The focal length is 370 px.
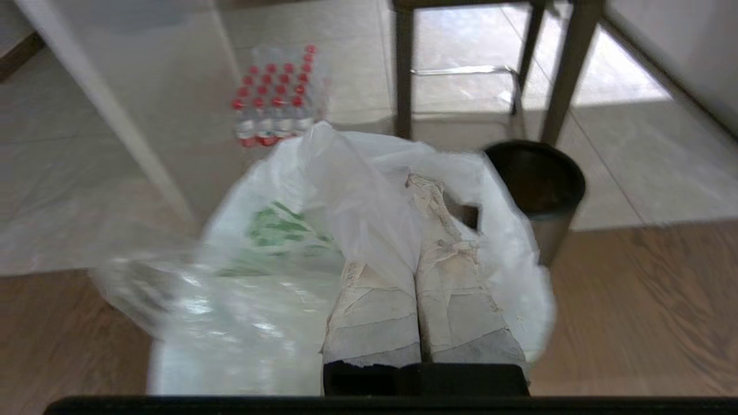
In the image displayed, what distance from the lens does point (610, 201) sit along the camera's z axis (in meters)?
1.05

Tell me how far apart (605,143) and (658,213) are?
29.0 cm

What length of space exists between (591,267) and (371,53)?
125.9 cm

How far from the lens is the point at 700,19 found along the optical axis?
1279mm

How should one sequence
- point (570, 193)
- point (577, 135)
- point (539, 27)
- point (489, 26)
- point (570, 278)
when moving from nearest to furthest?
point (570, 193) → point (570, 278) → point (539, 27) → point (577, 135) → point (489, 26)

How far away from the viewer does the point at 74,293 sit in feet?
3.16

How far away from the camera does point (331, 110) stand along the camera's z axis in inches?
55.46

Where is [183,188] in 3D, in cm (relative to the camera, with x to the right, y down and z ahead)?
(-42.5, -4.9, 84.9)

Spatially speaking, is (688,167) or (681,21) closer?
(688,167)

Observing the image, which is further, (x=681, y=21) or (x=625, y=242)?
(x=681, y=21)

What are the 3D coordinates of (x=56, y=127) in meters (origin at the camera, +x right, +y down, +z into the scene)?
(-1.249, -0.329, 1.474)

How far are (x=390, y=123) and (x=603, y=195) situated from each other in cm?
70.9

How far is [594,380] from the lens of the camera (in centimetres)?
75.7

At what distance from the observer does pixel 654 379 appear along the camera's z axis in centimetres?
75.2

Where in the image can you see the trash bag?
(270, 254)

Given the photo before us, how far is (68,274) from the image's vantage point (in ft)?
3.29

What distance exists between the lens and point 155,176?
2.577 feet

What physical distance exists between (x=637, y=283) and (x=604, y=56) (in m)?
1.09
